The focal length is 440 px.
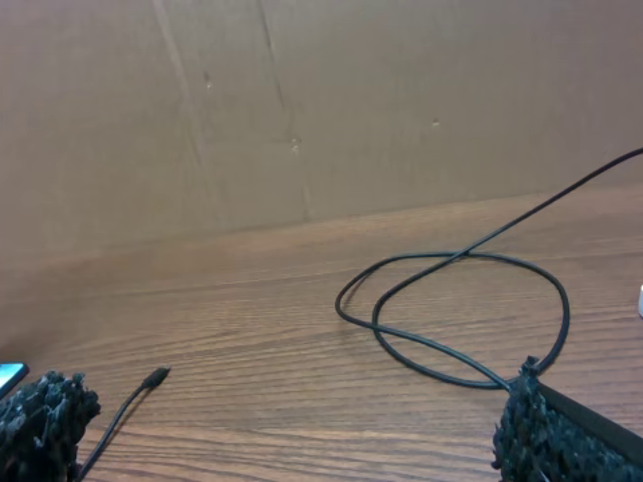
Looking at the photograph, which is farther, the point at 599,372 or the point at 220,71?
the point at 220,71

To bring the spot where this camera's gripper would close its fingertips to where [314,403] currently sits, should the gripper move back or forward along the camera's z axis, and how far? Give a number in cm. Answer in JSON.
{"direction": "forward", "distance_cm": 24.1}

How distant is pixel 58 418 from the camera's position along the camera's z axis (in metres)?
0.081

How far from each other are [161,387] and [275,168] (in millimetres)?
353

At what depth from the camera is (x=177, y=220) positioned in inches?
27.65

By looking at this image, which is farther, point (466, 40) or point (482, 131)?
point (482, 131)

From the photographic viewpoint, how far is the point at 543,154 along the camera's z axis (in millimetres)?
565

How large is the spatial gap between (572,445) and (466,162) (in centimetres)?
54.8

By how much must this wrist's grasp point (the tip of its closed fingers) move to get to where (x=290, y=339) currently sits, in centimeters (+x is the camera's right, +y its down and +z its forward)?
(-2.5, 5.9, 31.8)

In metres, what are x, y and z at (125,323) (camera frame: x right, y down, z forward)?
(-0.233, 0.097, 0.501)

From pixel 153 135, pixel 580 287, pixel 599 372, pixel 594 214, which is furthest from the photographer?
pixel 153 135

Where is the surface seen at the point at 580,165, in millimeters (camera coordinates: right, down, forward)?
(326, -96, 564)

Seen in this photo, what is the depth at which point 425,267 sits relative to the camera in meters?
0.479

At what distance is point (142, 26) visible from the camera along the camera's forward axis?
57.8cm

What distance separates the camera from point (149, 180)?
0.678m

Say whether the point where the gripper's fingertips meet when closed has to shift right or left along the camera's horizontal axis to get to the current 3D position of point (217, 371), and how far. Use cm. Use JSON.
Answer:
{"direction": "left", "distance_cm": 8.9}

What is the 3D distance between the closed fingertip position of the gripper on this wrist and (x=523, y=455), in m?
0.048

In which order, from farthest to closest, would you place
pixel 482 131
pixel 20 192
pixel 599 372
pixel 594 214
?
1. pixel 20 192
2. pixel 482 131
3. pixel 594 214
4. pixel 599 372

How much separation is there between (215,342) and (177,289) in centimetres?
14.7

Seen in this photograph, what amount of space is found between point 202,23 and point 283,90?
0.136 metres

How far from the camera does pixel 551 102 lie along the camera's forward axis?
536mm

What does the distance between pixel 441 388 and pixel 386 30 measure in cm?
41.9

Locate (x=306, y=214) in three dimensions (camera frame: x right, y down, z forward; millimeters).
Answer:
(-24, -40, 659)

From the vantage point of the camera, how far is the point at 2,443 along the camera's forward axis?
0.066 metres

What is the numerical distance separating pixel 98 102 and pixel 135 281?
28.0 centimetres

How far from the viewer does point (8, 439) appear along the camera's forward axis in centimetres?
6.8
